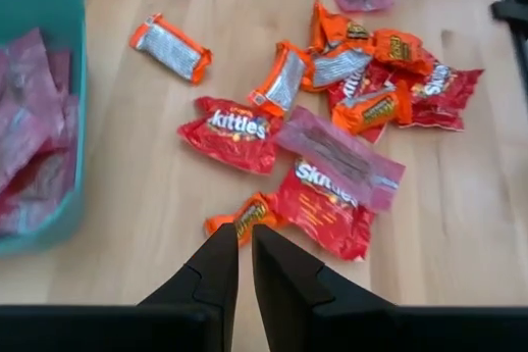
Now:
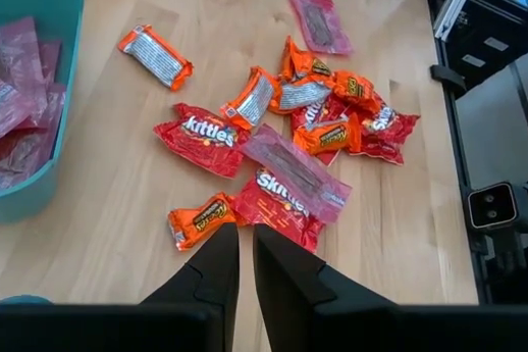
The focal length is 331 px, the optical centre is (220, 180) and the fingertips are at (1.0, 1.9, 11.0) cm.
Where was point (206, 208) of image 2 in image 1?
[244, 211]
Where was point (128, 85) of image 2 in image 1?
[146, 85]
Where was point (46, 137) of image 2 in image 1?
[67, 157]
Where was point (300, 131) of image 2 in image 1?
[339, 109]
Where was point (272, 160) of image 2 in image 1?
[311, 148]
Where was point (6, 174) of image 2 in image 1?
[34, 202]
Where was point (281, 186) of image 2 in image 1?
[324, 176]
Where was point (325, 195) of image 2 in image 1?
[375, 179]
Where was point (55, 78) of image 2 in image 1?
[70, 90]
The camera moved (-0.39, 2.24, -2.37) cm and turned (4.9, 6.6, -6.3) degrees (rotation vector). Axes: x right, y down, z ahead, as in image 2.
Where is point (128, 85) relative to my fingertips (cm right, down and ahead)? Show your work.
Match in image 1: (146, 85)
Lens distortion: small
With the camera's turn undone = (146, 85) rotated by (-4.9, -6.6, 6.3) degrees = (116, 103)
Parallax in y = 103 - 85 = 18 px
Pixels from centre = 103 - 180 = -77 px
Depth = (focal length × move down - pixels from centre × move ahead) / parallax = (331 × 2.24 - (-77) × (-2.37)) / 18 = (741.44 - 182.49) / 18 = 558.95 / 18 = 31.1 cm
Right of the camera = (x - centre x) × depth / focal length = (128 - 220) × 31.1 / 331 = -8.6 cm
Down from the camera = (y - centre y) × depth / focal length = (85 - 180) × 31.1 / 331 = -8.9 cm
Offset = (right, down, depth) - fingertips = (-8.6, -8.9, 31.1) - (1.0, 1.9, 11.0) = (-9.6, -10.8, 20.1) cm
Between the fingers? no
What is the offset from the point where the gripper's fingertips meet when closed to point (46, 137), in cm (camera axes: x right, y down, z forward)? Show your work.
Match in image 1: (67, 157)
Lens distortion: small
With the camera's turn undone = (67, 157) rotated by (-4.9, -6.6, 6.3) degrees = (21, 165)
Parallax in y = 165 - 137 = 28 px
Pixels from centre = 165 - 180 = -15 px
Depth = (focal length × move down - pixels from centre × move ahead) / parallax = (331 × 2.24 - (-15) × (-2.37)) / 28 = (741.44 - 35.55) / 28 = 705.89 / 28 = 25.2 cm
Right of the camera = (x - centre x) × depth / focal length = (46 - 220) × 25.2 / 331 = -13.2 cm
Down from the camera = (y - centre y) × depth / focal length = (137 - 180) × 25.2 / 331 = -3.3 cm
Offset = (right, down, depth) - fingertips = (-13.2, -3.3, 25.2) - (1.0, 1.9, 11.0) = (-14.2, -5.2, 14.2) cm
Between the fingers? no
